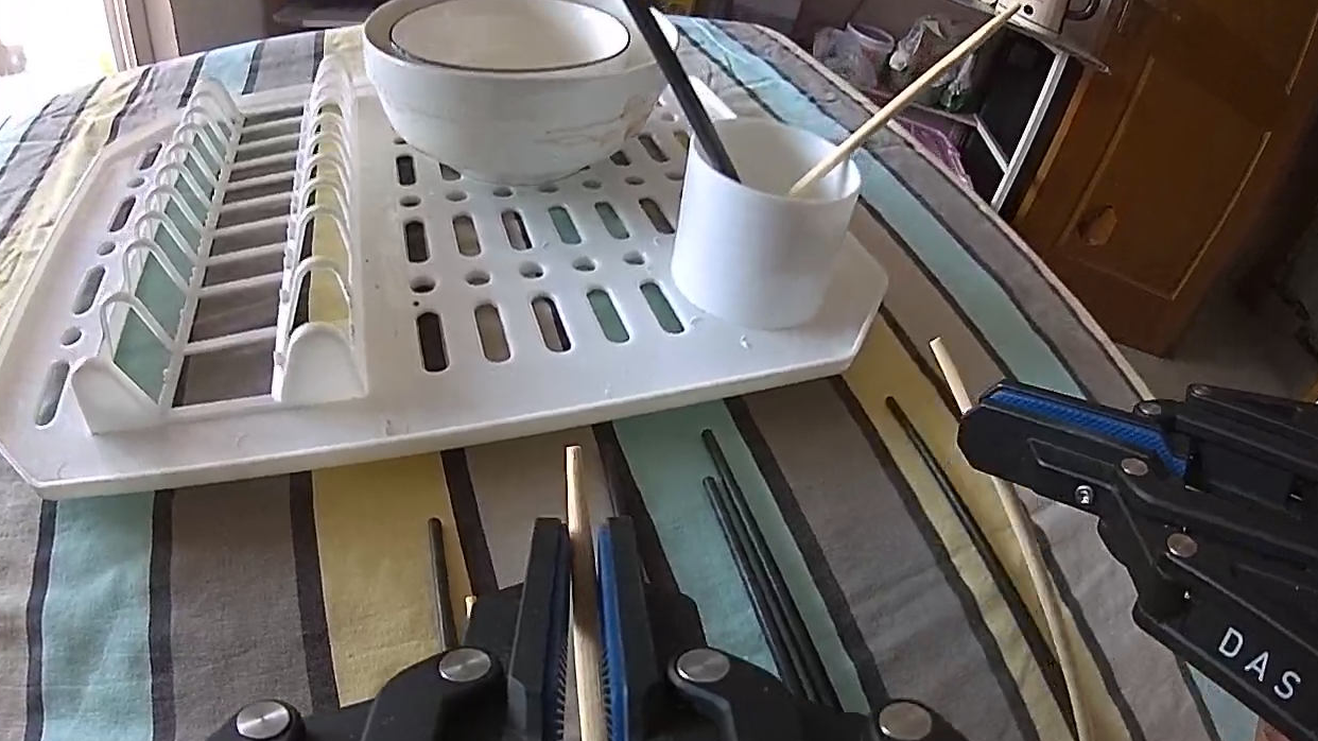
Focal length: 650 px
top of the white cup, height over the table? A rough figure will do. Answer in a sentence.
It reaches 0.07 m.
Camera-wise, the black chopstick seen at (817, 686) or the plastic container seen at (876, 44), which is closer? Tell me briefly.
Looks like the black chopstick.
